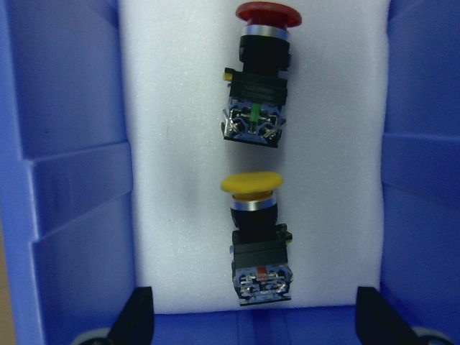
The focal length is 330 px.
depth of the red-capped button at <280, 16>
Tell me briefly. Its depth is about 17.6 cm.
Identify whether the red-capped button at <280, 16> is left or right of the gripper in the image. Tell me briefly. Looks like right.
For the red-capped button at <280, 16>, give the up-or-down offset from the gripper's boresight in the wrist image. Tell me briefly. That's 13.8 cm up, gripper frame.
